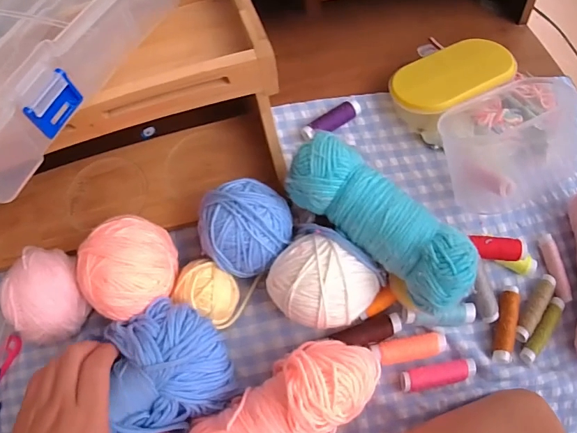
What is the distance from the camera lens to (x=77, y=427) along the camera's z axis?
213 millimetres

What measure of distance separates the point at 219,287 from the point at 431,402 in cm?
18.6

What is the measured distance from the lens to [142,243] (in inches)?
11.22

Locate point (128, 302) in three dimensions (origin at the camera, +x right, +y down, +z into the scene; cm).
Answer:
(-10.9, 5.9, 27.5)

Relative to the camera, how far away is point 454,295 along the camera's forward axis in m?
0.258

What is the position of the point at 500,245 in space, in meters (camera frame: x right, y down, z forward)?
(0.175, 0.018, 0.318)

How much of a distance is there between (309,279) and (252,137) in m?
0.160

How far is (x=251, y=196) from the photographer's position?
0.298 m

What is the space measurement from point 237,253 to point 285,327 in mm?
78

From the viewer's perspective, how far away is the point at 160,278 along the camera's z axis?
290mm

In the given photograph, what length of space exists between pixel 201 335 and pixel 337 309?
9.3 cm

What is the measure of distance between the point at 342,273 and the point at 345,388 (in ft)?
0.243

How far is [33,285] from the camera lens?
0.886 feet

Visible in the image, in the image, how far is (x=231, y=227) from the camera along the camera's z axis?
11.41 inches

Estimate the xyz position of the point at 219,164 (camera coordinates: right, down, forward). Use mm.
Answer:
(-59, -45, 372)

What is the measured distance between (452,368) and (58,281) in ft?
1.007

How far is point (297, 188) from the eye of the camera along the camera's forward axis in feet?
0.953

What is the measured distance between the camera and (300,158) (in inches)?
11.27
